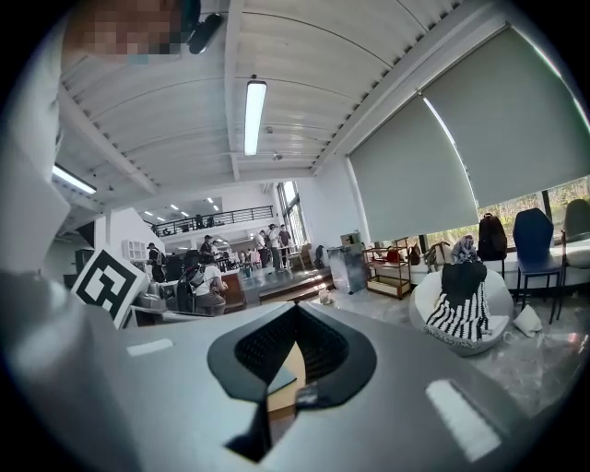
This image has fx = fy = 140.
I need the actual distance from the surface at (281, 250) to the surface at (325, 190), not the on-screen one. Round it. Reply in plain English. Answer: About 2.3 m.
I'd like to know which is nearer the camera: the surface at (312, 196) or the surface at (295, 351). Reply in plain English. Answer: The closer one is the surface at (295, 351).
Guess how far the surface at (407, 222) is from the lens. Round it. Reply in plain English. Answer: Somewhere near 1.7 m.
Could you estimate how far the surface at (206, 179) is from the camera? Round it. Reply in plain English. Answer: 2.5 m or so.
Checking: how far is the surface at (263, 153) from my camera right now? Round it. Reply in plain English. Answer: Its depth is about 2.3 m.
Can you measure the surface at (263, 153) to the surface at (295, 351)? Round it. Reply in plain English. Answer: The distance is about 2.8 m.
